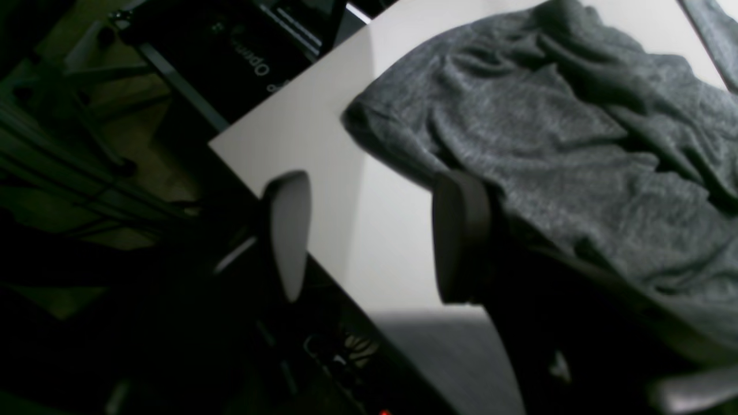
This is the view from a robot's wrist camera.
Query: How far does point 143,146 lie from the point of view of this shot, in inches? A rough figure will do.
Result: The camera is 44in from point 143,146.
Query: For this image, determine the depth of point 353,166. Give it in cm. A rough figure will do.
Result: 27cm.
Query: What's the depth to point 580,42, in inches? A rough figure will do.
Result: Depth: 10in.
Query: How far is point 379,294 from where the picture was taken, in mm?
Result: Its depth is about 233mm.
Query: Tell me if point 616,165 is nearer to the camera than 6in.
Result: No
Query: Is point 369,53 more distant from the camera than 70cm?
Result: No
